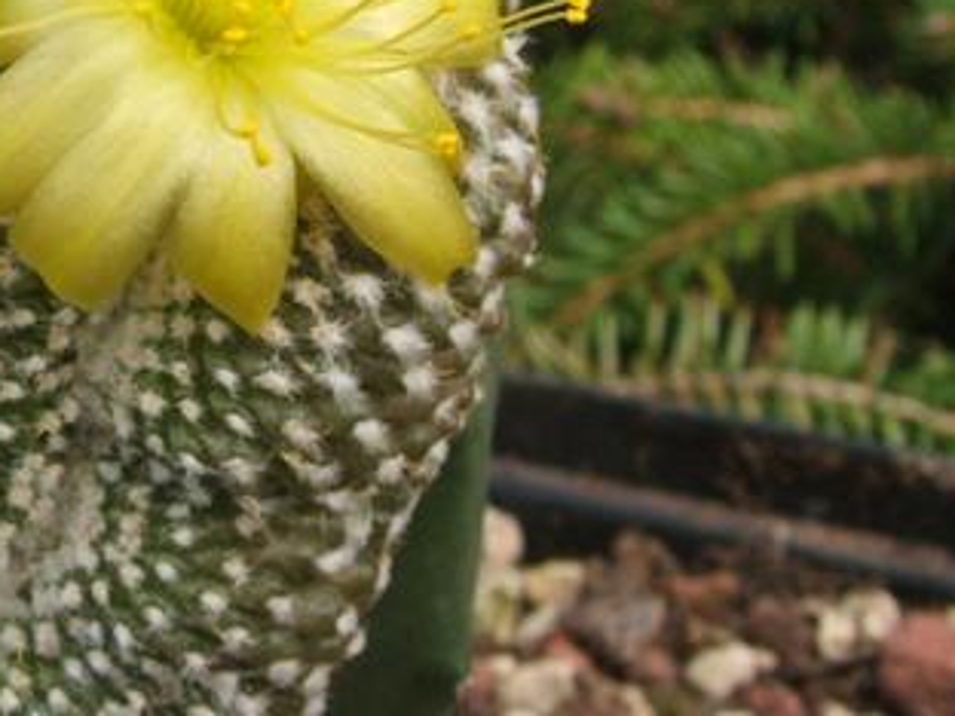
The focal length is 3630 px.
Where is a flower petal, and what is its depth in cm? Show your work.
Location: (117, 182)
Opposite edges: (53, 289), (185, 68)
Size in pixels = √((185 − 53)² + (289 − 68)²) = 257 px
Real size ≈ 1.1 cm
Depth = focal length × real size / size in pixels = 3630 × 1.1 / 257 = 15.5 cm
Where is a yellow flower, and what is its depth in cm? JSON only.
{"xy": [228, 1], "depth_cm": 16.4}
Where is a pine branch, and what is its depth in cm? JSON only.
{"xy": [751, 212], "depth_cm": 24.2}
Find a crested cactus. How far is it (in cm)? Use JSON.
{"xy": [44, 240], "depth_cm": 16.1}
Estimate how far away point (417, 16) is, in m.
0.167
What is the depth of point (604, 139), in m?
0.250
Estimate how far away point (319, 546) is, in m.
0.171
